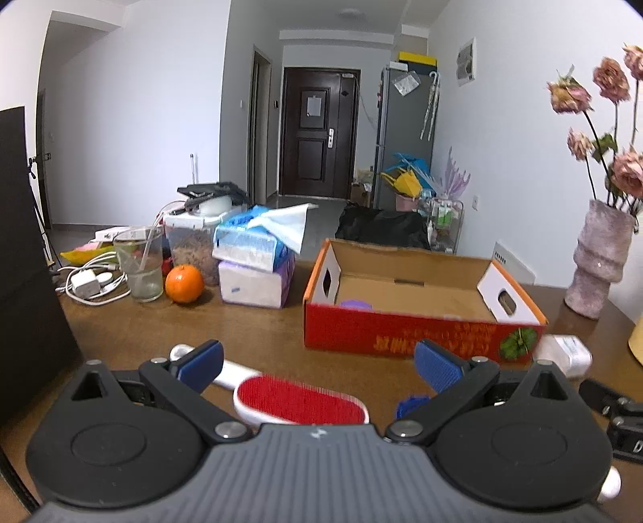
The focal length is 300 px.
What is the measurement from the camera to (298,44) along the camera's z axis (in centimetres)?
365.6

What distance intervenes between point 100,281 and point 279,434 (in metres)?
0.57

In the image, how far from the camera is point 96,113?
2.26 m

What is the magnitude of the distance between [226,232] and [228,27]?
2.69 meters

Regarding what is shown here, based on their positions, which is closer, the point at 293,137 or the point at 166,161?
the point at 166,161

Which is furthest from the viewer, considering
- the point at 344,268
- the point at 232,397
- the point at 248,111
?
the point at 248,111

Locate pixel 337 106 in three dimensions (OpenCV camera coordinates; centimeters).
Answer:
(26.9, -244.8, 409.0)

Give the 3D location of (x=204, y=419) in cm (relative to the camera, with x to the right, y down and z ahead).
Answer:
(-2.8, 3.6, 6.2)

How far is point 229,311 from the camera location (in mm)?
436

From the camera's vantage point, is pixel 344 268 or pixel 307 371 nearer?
pixel 307 371

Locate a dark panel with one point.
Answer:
[28,262]

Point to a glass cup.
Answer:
(141, 266)

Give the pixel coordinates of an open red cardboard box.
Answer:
(418, 336)

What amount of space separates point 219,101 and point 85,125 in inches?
69.11

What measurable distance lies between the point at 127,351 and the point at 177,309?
4.48 inches

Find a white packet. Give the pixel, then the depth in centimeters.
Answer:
[565, 354], 28.9 centimeters

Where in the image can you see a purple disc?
[356, 305]

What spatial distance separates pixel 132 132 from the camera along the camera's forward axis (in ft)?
7.72

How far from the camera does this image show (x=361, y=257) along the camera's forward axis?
545 mm

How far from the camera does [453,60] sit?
6.329 ft

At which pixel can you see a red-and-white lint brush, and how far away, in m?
(297, 398), 0.259 m

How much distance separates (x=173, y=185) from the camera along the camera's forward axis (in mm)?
2562

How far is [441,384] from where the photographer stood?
0.11m
